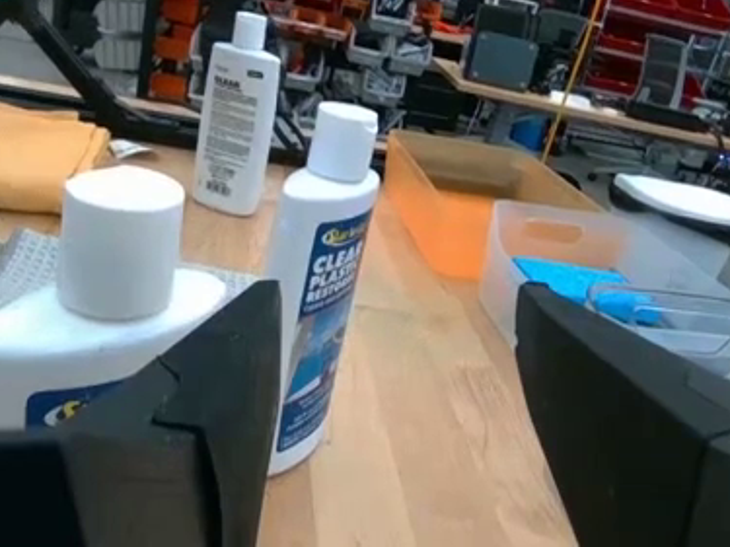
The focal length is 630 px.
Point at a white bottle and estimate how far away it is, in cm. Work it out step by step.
Pixel: (242, 86)
Edge pixels: (225, 211), (253, 14)
Size in the image = √((253 − 225)² + (211 − 14)²) = 199 px
True size ≈ 17.7 cm
Distance from the camera = focal length × true size / size in the image = 630 × 17.7 / 199 = 56.0 cm
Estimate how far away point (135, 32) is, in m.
2.745
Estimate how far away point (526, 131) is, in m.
3.446
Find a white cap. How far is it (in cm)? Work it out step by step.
Pixel: (125, 199)
Edge pixels: (113, 320), (126, 167)
Size in the image = √((126 − 113)² + (320 − 167)²) = 154 px
True size ≈ 3.6 cm
Distance from the camera = focal length × true size / size in the image = 630 × 3.6 / 154 = 14.7 cm
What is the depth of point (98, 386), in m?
0.138
